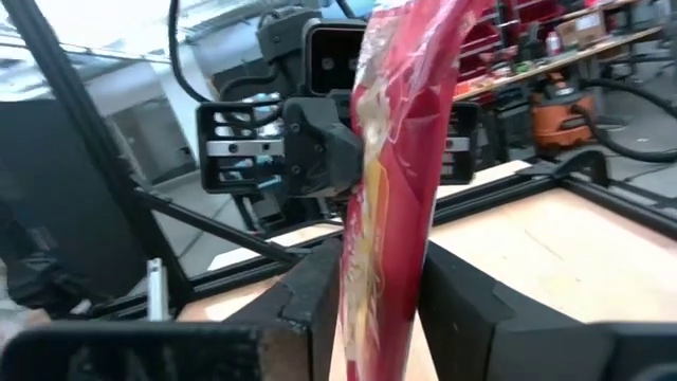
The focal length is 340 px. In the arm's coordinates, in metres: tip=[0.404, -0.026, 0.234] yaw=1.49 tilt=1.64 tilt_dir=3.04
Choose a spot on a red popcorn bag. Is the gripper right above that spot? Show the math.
Red popcorn bag: at (417, 28)
Going straight down, the gripper lands: below the image
Gap right in the image ~ 0.028 m
Gap up in the image ~ -0.009 m, ignoring height (the point only appears above the landing spot because of the viewpoint)
Image right, in the arm's axes = (cos(yaw), sin(yaw)) = (cos(1.49), sin(1.49)) = (0.081, 0.997)
Image up, in the arm's axes = (-sin(yaw), cos(yaw)) = (-0.997, 0.081)
Move = gap right * image right + gap up * image up = 0.028 * (0.081, 0.997) + (-0.009) * (-0.997, 0.081) = (0.011, 0.027) m
Target = tip + move = (0.404, -0.026) + (0.011, 0.027) = (0.415, 0.001) m
Length of the move = sqrt(0.011**2 + 0.027**2) = 0.029 m
Lined up (within 0.02 m)? 0.029 >= 0.02, so no
